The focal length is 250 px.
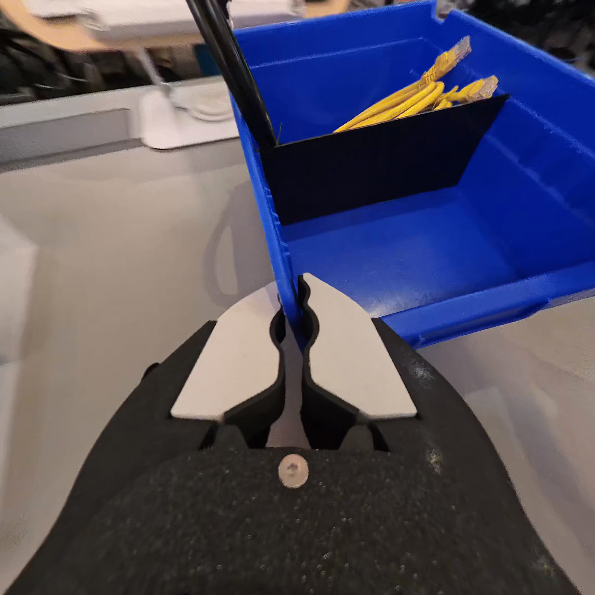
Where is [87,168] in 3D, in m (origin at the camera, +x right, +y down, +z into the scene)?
(-0.281, -0.173, 0.333)

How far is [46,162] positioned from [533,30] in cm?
406.1

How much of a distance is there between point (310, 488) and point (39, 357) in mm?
282

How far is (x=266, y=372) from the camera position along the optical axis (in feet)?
0.24

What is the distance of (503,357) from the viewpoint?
0.22 metres

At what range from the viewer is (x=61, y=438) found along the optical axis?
18.8 cm

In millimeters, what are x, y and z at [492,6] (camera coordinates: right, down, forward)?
(1560, -2335, 2000)

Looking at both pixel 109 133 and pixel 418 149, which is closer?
pixel 418 149

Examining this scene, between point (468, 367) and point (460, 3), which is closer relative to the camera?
point (468, 367)

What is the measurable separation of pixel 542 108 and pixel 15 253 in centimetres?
48.4

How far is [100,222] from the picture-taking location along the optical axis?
0.950 feet

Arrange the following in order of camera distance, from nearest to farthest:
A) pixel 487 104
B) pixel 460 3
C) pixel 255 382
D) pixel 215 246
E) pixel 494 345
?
pixel 255 382
pixel 487 104
pixel 494 345
pixel 215 246
pixel 460 3

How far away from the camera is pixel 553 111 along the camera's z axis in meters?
0.17

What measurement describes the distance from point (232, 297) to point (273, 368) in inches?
7.10

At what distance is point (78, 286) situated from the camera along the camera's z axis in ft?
0.82

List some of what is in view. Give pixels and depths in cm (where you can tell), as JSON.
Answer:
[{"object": "ethernet cords", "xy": [415, 100]}, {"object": "bin", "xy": [418, 258], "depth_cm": 21.6}, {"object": "divider", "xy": [370, 170], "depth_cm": 21.1}]

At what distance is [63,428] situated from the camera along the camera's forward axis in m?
0.19

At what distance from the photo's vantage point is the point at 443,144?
0.677 feet
